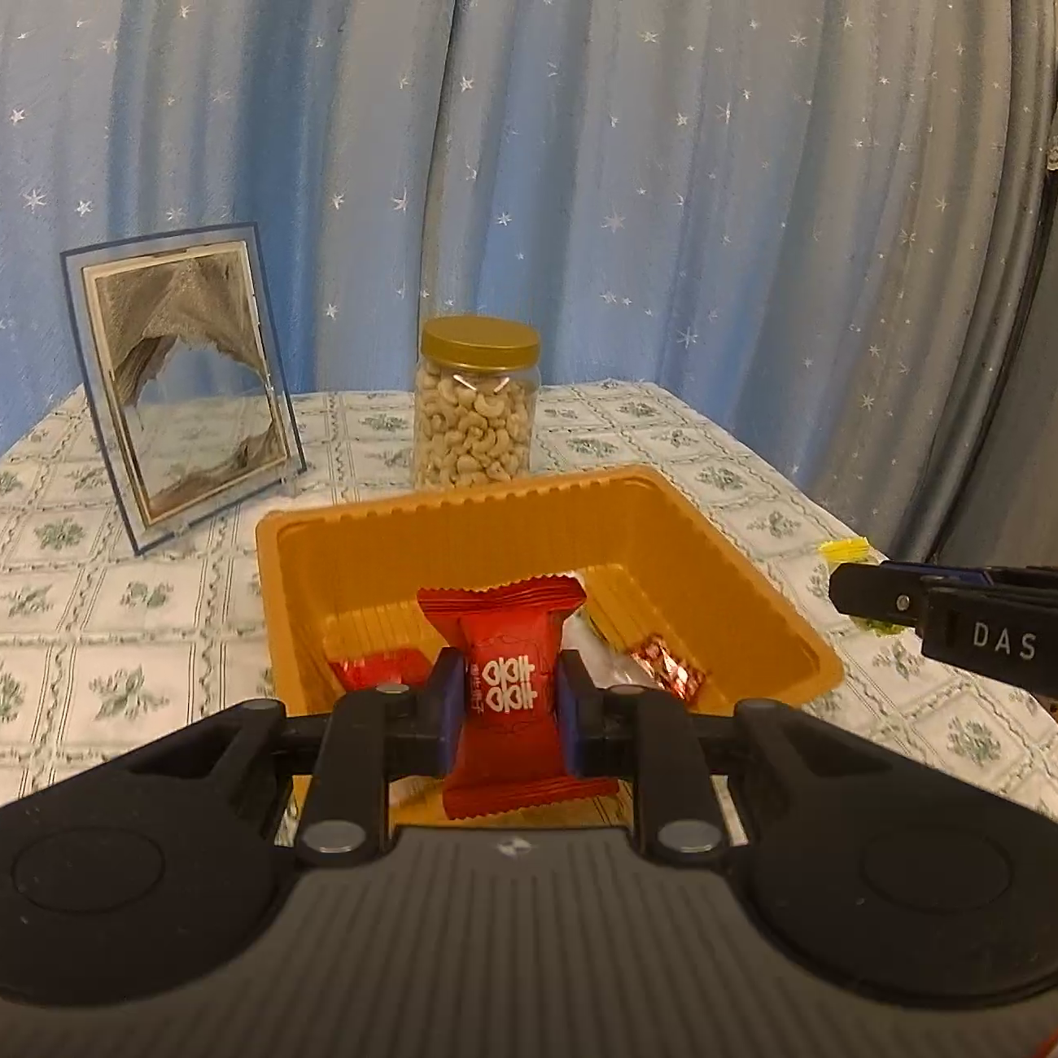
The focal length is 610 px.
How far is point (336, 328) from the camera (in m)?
0.657
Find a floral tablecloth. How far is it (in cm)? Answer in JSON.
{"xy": [41, 585], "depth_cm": 33.8}
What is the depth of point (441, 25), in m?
0.498
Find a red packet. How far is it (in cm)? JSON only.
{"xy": [508, 691], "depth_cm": 13.8}
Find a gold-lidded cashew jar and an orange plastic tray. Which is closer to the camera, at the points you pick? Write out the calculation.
Gold-lidded cashew jar: pixel (474, 406), depth ≈ 44.7 cm
Orange plastic tray: pixel (723, 562), depth ≈ 35.5 cm
Compare the depths: 35.5 < 44.7
Closer: orange plastic tray
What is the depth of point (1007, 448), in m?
0.964
